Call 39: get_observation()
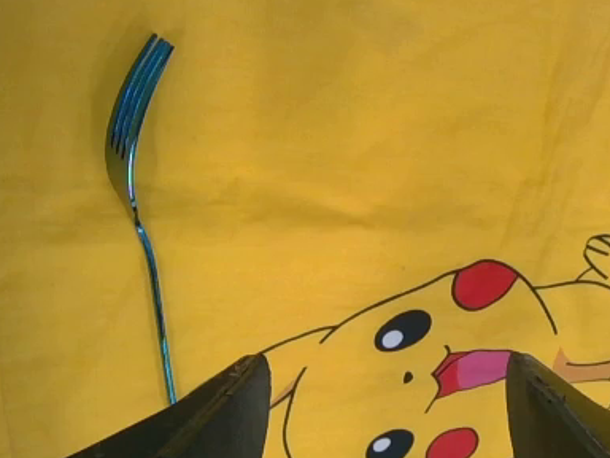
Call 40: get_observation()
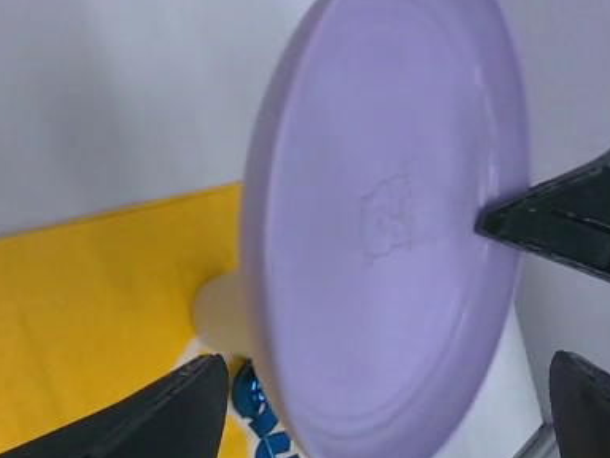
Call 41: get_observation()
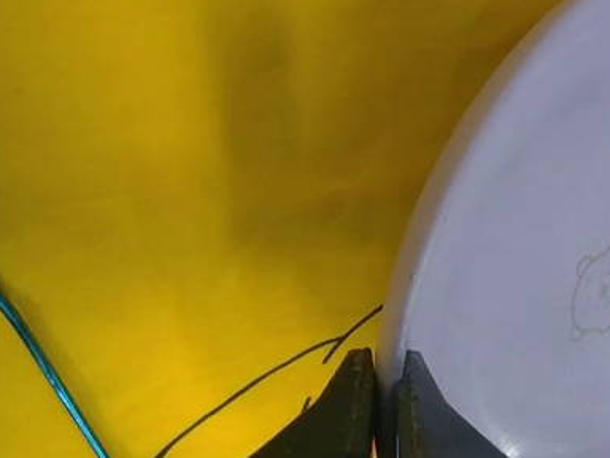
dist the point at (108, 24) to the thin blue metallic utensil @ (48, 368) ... 0.084m
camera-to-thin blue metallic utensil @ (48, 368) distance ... 0.160m
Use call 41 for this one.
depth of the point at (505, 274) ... 0.165m
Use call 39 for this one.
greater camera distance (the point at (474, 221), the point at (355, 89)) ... The point at (474, 221)
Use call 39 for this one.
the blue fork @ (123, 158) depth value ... 0.218m
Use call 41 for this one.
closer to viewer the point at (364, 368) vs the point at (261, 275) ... The point at (364, 368)
